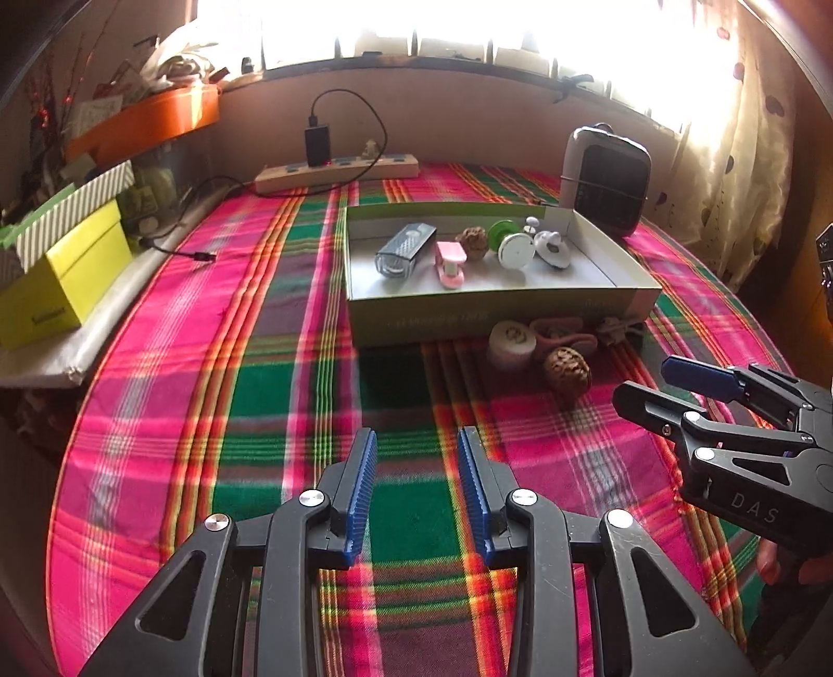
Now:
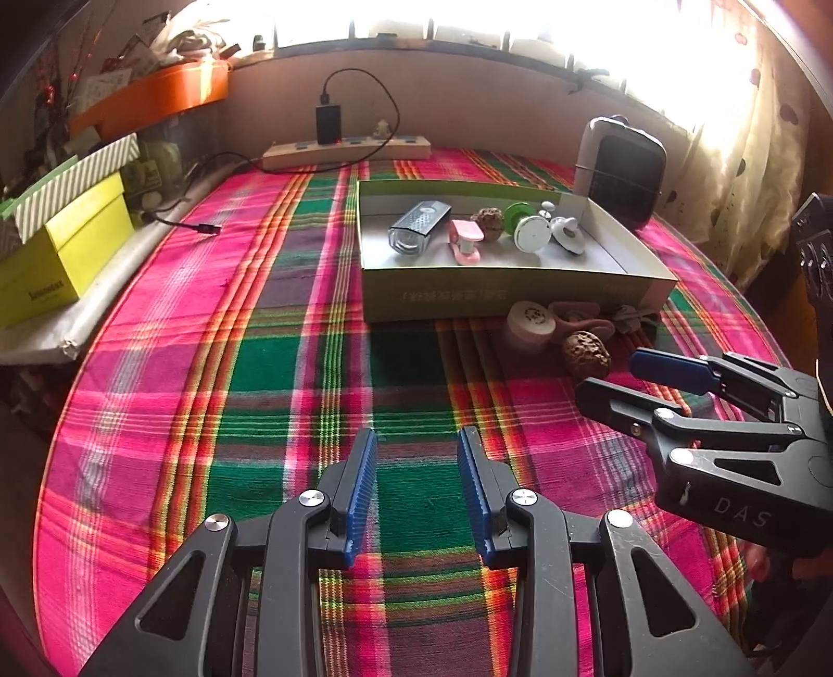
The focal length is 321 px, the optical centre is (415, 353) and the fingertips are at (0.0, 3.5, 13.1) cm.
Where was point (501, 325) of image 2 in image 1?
[484, 346]
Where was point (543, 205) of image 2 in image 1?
[527, 220]
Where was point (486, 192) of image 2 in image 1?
[471, 211]
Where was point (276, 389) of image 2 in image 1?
[273, 413]
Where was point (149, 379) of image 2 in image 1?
[153, 406]
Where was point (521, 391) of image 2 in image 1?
[503, 409]
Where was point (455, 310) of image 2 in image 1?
[440, 332]
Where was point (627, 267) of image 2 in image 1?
[613, 277]
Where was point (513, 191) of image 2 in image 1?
[497, 208]
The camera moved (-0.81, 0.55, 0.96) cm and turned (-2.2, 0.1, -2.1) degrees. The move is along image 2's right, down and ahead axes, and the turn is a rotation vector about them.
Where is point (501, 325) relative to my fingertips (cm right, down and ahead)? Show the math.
Same point in image 1: (484, 346)
Lens distortion: too large to triangulate
Estimated depth ≈ 18.4 cm
Right of the camera ≈ 5.1 cm
Down from the camera ≈ -1.7 cm
Offset = (right, down, depth) - fingertips = (5.1, -1.7, 18.4) - (0.0, 3.5, 13.1) = (5.1, -5.2, 5.3) cm
Between the fingers? no
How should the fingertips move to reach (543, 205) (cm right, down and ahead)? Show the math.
Same point in image 1: (527, 220)
Lens distortion: too large to triangulate
Estimated depth ≈ 24.9 cm
Right of the camera ≈ 11.4 cm
Down from the camera ≈ -13.3 cm
Offset = (right, down, depth) - fingertips = (11.4, -13.3, 24.9) - (0.0, 3.5, 13.1) = (11.4, -16.8, 11.8) cm
Between the fingers? no
